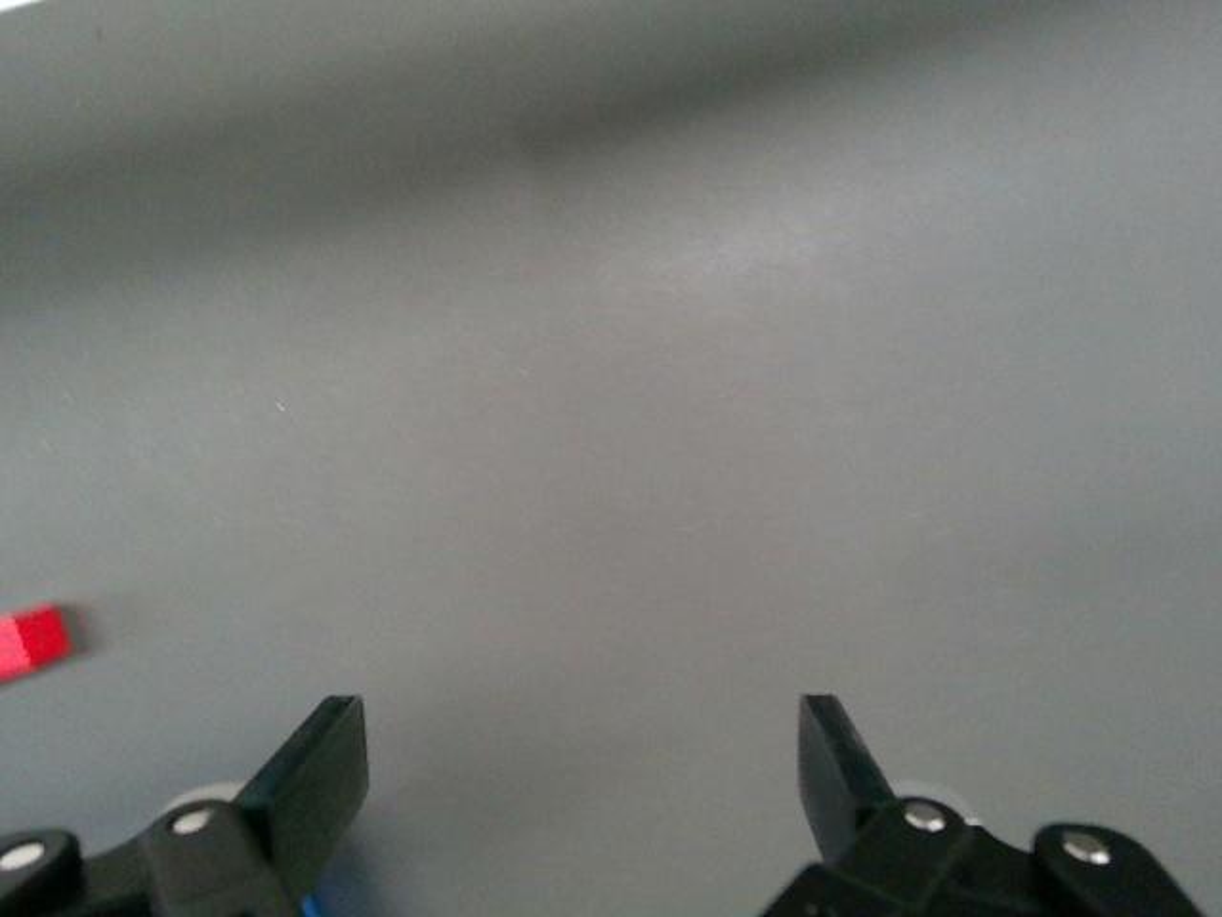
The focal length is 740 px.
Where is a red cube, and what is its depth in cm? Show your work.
Pixel: (35, 642)
Endpoints: (24, 610), (37, 670)
Size in pixels = √((37 − 24)² + (670 − 610)²) = 61 px
Real size ≈ 4.3 cm
Distance from the camera = focal length × real size ÷ size in pixels = 740 × 4.3 ÷ 61 = 52.2 cm
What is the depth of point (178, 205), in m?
0.508
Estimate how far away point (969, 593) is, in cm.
53.8
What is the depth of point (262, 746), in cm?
52.8
